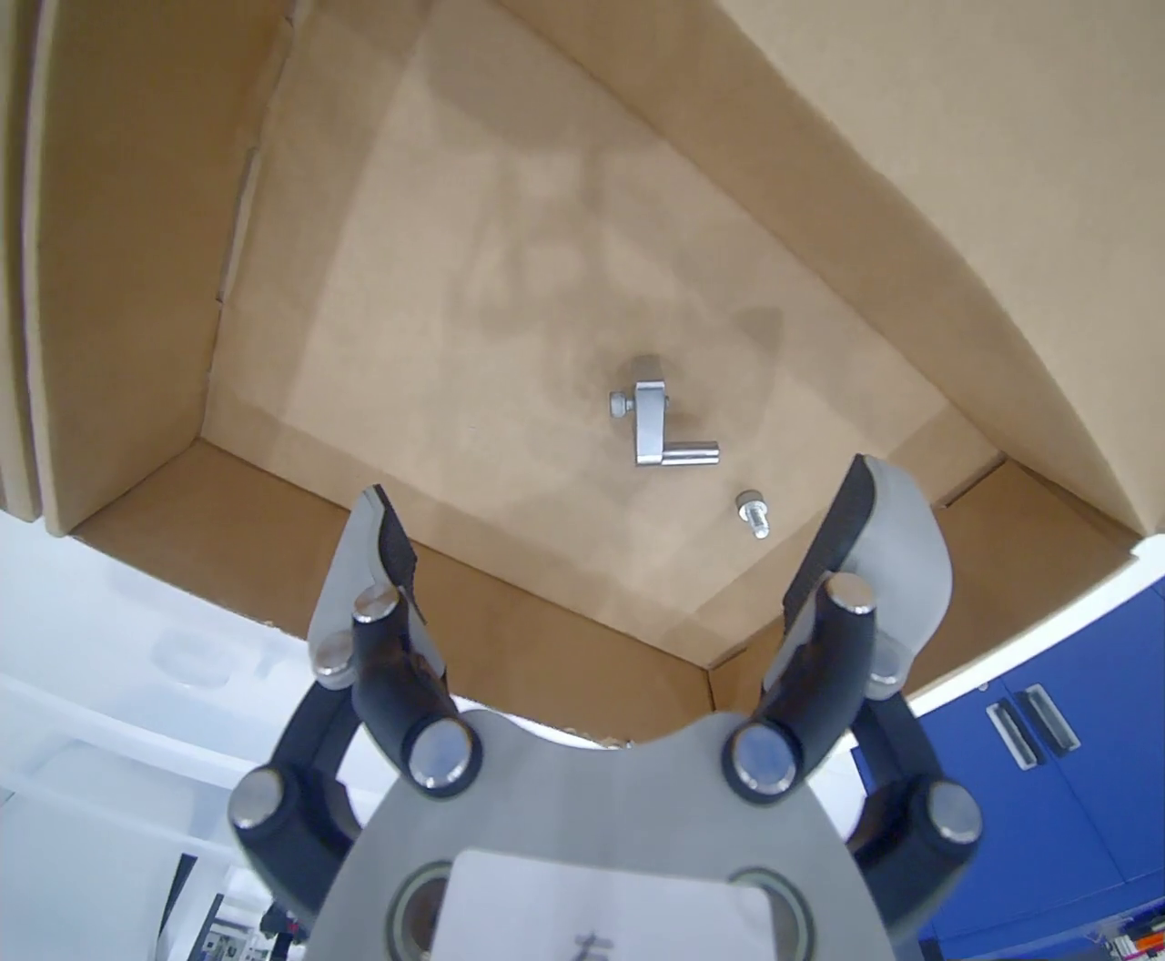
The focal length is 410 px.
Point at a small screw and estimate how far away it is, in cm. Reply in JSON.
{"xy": [750, 505], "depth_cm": 19.7}
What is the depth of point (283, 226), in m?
0.139
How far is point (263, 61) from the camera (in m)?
0.118
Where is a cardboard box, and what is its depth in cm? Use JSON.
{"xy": [333, 248], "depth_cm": 14.3}
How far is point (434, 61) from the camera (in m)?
0.119
